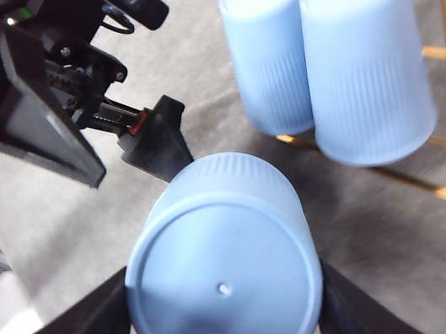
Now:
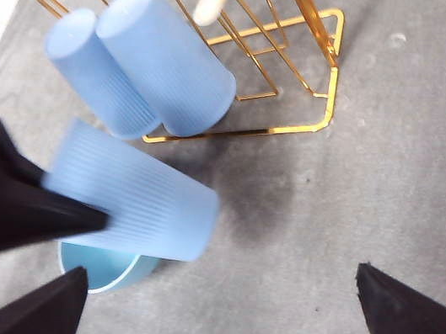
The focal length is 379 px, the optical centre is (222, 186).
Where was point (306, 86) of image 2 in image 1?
out of view
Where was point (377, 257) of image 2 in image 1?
out of view
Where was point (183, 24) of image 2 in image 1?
[415, 26]
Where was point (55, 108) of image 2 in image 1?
[186, 56]
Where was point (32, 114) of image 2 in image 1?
[160, 54]
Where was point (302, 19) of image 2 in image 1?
out of view
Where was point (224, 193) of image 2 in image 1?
[358, 246]
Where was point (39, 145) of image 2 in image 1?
[157, 90]
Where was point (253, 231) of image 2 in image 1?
hidden
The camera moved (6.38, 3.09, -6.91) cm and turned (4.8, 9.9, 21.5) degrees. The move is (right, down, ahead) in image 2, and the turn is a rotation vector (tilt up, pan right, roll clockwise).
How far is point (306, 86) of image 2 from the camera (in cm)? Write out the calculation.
Same point in image 1: out of view, so can't triangulate
Depth ≈ 34.9 cm
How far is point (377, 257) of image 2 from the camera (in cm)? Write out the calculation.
Same point in image 1: out of view, so can't triangulate
Depth ≈ 27.0 cm
